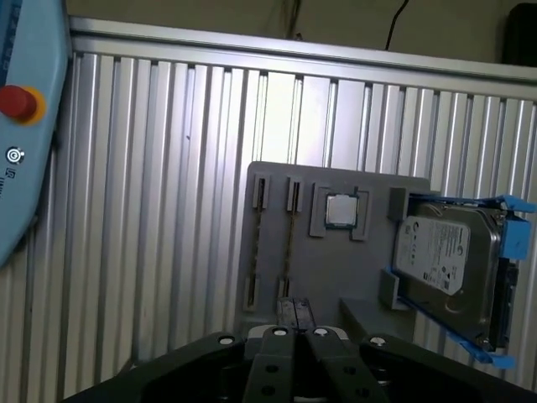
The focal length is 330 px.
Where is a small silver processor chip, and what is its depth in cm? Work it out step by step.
Pixel: (340, 211)
Opposite edges: (340, 226), (342, 194)
Apparent size = sqrt((342 - 340)**2 + (226 - 194)**2) = 32 px
True size ~ 3.5 cm
Distance from the camera = focal length * true size / apparent size = 330 * 3.5 / 32 = 36.1 cm
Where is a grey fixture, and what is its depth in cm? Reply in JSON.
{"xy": [369, 278], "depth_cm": 37.2}
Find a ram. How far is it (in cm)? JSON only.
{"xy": [289, 243], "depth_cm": 36.3}
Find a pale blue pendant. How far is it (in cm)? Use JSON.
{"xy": [25, 126], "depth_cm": 31.8}
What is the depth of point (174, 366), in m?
0.091
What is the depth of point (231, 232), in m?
0.371
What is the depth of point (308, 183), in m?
0.362
